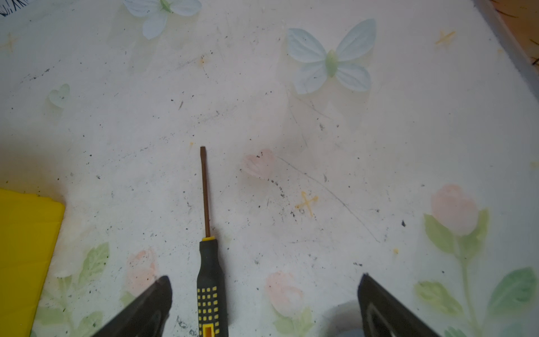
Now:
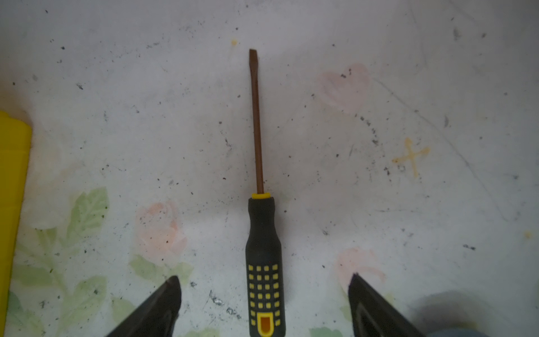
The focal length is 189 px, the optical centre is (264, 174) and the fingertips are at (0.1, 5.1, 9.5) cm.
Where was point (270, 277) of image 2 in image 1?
[211, 296]
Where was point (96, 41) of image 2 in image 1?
[111, 149]
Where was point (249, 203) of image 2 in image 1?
[199, 244]
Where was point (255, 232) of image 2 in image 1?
[202, 264]
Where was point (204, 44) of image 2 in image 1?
[174, 146]
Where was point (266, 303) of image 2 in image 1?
[209, 316]
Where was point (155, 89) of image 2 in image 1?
[144, 174]
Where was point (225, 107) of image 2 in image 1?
[187, 182]
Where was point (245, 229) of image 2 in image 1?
[200, 264]
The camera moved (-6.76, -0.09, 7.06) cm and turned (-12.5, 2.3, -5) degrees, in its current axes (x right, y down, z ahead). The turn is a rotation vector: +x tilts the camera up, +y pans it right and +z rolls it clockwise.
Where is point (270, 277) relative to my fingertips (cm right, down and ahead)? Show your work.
In image 1: (211, 296)
Lens distortion: small
With the camera's turn undone = (211, 296) rotated by (12.5, -2.3, 5) degrees = (201, 240)
Disparity in x = 201 - 270 = -69 px
Pixels from centre = 201 - 264 = -63 px
Depth = (focal length × move right - pixels from centre × move ahead) / disparity = (189 × (-6.76) - (-63) × 7.06) / (-69) = (-1277.64 - (-444.78)) / (-69) = -832.86 / (-69) = 12.1 cm
Right of the camera ≈ 0.3 cm
Down from the camera ≈ 6.1 cm
Offset = (right, down, depth) - fingertips = (0.3, 6.1, 12.1) - (0.1, 5.1, 9.5) = (0.2, 1.0, 2.6) cm
Between the fingers? no
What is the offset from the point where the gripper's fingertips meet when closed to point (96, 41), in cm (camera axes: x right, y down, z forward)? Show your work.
In image 1: (111, 149)
Lens distortion: small, but non-square pixels can throw off triangulation
Depth ≈ 14.4 cm
Right of the camera ≈ -12.8 cm
Down from the camera ≈ -9.6 cm
Offset = (right, down, depth) - fingertips = (-12.8, -9.6, 14.4) - (0.1, 5.1, 9.5) = (-12.9, -14.7, 4.9) cm
Between the fingers? no
